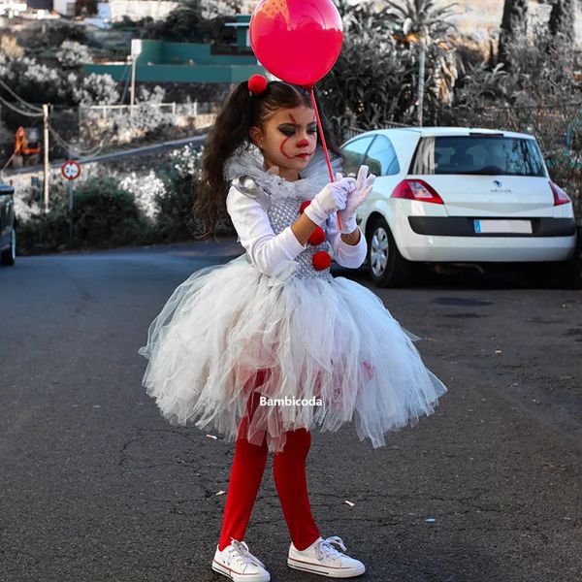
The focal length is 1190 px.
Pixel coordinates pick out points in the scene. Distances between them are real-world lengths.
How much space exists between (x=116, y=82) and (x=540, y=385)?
207 ft

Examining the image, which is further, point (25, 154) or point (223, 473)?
point (25, 154)

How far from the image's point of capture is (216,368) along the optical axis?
12.4 ft

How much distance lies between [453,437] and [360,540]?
1676mm

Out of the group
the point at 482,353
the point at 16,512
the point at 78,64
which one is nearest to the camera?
the point at 16,512

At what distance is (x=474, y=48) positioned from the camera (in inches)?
2596

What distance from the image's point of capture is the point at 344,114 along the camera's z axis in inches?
1092

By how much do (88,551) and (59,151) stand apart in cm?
5794

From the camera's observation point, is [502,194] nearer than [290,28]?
No

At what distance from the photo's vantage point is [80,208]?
4594 cm

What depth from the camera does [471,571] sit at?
12.9ft

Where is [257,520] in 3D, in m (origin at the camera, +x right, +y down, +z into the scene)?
(-0.13, 0.87, 4.48)

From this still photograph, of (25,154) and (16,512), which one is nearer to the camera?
(16,512)

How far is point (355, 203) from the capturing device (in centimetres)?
368

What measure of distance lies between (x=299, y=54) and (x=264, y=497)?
6.13 ft

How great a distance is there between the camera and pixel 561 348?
8.30m

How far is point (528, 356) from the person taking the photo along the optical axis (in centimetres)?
803

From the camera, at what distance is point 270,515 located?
4.54 metres

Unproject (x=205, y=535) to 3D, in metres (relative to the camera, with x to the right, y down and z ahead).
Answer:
(-0.31, 0.89, 4.29)

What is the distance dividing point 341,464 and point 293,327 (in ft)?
5.71

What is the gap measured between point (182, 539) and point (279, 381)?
0.87 m

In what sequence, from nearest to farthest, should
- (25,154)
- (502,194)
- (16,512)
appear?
(16,512)
(502,194)
(25,154)

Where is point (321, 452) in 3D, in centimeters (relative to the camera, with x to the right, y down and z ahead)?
(14, 75, 553)
